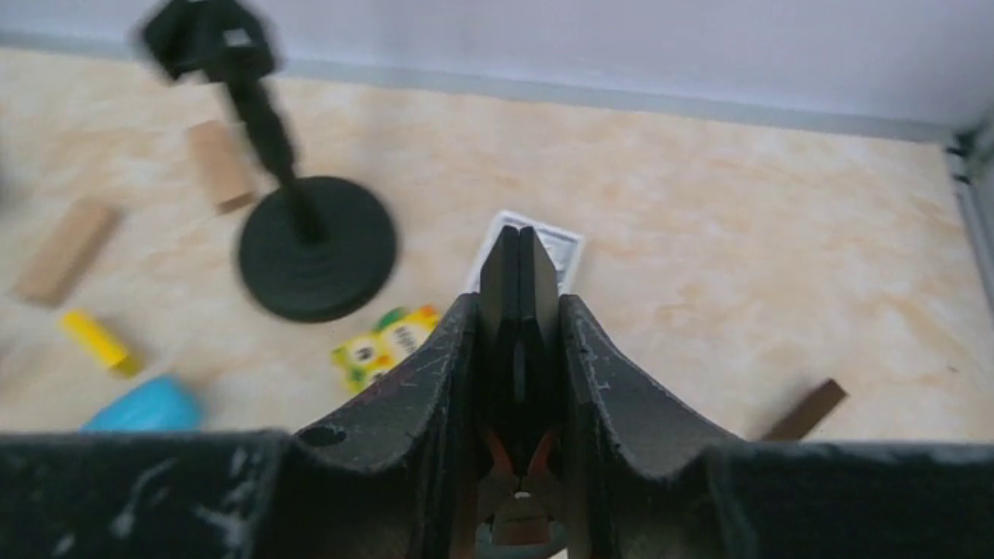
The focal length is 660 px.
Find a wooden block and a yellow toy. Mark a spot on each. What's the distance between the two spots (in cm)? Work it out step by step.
Wooden block: at (60, 263), depth ≈ 42.6 cm
Yellow toy: at (368, 356), depth ≈ 40.5 cm
Difference in the image plane ≈ 21.6 cm
Depth difference = 42.6 - 40.5 = 2.1 cm
Total distance = √(difference in the image plane² + depth difference²) = √(21.6² + 2.1²) = 21.7 cm
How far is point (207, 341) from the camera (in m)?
0.421
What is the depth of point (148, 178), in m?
0.479
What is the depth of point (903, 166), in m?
0.538
